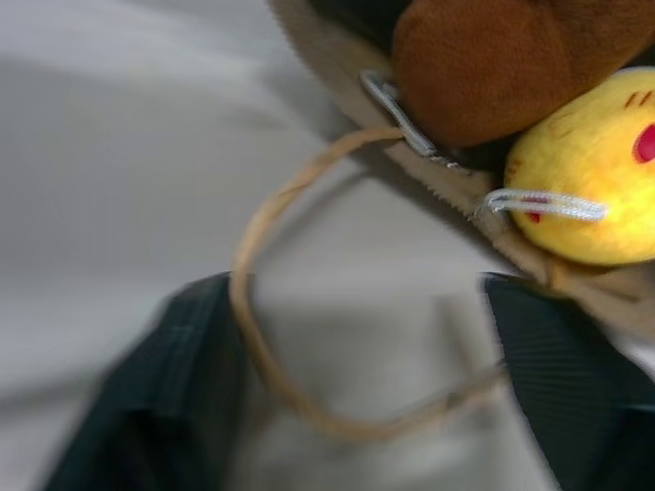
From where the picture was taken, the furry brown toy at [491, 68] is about 12 centimetres away.
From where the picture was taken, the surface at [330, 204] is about 13 centimetres away.
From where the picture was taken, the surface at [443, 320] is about 12 centimetres away.
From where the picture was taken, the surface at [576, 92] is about 12 centimetres away.
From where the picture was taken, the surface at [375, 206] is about 14 centimetres away.
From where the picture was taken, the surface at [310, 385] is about 9 centimetres away.
